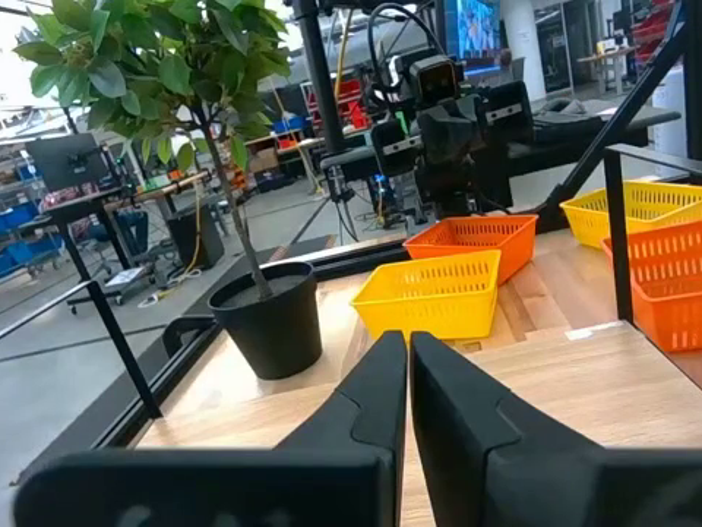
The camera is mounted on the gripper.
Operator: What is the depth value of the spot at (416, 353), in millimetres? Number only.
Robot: 91
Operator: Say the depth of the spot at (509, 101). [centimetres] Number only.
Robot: 54.4
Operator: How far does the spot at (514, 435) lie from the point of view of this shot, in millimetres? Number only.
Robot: 60
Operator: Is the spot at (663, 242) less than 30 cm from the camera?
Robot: No.
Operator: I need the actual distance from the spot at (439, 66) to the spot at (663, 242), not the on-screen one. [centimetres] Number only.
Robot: 31.0
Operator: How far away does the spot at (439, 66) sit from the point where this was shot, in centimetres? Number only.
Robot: 50.4
